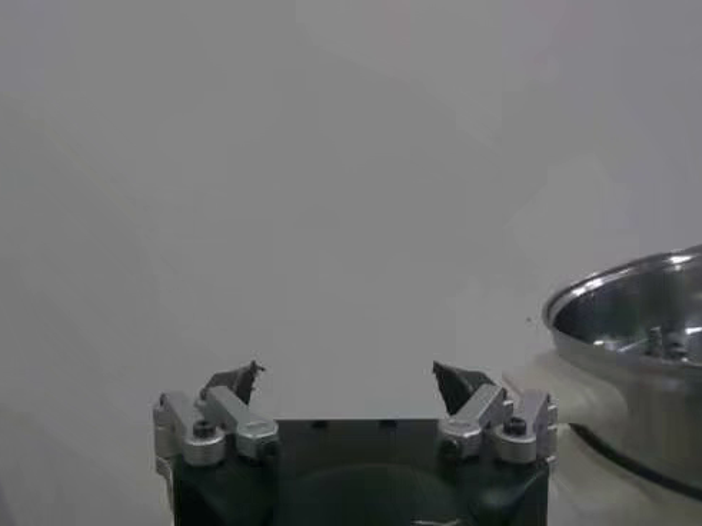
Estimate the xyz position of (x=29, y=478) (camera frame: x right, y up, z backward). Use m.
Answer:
(-0.436, -0.292, -0.604)

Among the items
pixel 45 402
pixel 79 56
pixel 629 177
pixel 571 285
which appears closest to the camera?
pixel 571 285

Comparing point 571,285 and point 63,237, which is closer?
point 571,285

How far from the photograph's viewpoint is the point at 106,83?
555 millimetres

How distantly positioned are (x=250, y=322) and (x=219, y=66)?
0.325 m

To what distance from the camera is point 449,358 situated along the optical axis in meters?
0.657

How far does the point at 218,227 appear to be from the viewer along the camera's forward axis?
0.594 metres

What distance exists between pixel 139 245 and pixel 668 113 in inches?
28.24

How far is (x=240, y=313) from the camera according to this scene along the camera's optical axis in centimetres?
61.1

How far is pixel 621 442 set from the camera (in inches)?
11.28

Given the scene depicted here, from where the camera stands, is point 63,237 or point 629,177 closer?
point 63,237

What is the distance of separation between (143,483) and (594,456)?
1.854 ft

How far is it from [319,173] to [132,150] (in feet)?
0.773

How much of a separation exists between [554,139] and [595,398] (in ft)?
1.462

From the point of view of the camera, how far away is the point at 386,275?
24.82 inches

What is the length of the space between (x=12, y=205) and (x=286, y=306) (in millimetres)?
367

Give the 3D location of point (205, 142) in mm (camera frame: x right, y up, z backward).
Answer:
(-183, 151, -579)

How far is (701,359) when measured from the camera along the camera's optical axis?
0.395 m

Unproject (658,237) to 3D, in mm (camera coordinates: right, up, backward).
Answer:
(424, 35, -675)

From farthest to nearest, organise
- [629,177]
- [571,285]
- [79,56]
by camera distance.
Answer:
[629,177] > [79,56] > [571,285]

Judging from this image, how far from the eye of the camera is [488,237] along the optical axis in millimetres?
643

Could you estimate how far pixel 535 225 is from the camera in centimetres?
64.9

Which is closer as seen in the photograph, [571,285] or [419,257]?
[571,285]
